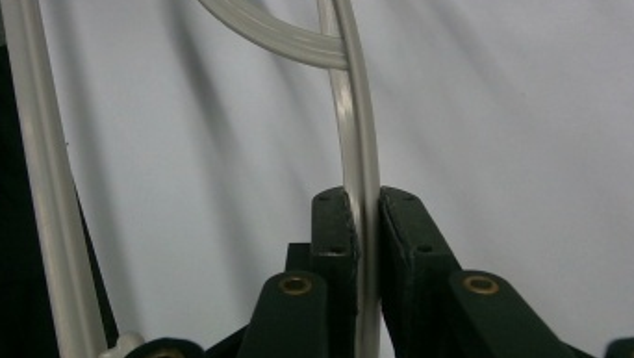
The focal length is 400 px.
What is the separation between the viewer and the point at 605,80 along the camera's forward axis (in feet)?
0.695

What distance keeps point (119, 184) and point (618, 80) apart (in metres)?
0.270

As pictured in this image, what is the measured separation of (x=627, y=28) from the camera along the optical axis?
0.720 feet

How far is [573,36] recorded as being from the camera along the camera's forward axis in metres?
0.221

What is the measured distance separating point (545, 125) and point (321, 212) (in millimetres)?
169

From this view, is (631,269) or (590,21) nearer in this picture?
(631,269)

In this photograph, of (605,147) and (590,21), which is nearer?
(605,147)

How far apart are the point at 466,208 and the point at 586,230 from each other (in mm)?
58

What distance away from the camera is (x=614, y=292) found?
0.179m

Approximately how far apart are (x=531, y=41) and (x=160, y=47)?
8.13 inches

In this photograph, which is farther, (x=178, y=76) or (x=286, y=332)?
(x=178, y=76)

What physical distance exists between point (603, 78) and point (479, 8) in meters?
0.077

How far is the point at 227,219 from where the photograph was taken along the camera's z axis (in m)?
0.207

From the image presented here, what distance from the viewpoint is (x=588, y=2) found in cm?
22.6

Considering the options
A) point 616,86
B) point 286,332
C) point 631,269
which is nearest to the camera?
point 286,332

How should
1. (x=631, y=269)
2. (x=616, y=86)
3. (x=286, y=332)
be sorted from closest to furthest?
(x=286, y=332), (x=631, y=269), (x=616, y=86)

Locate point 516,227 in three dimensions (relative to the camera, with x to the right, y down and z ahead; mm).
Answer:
(97, 24, 193)

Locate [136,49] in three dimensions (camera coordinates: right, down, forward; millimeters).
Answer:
(-102, -73, 232)

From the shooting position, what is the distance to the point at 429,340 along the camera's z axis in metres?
0.077

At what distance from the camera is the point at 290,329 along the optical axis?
60 mm

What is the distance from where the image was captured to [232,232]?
20.5cm

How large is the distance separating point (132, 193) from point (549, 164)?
21.5 centimetres

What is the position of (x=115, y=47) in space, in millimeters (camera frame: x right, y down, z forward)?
(-113, -74, 232)
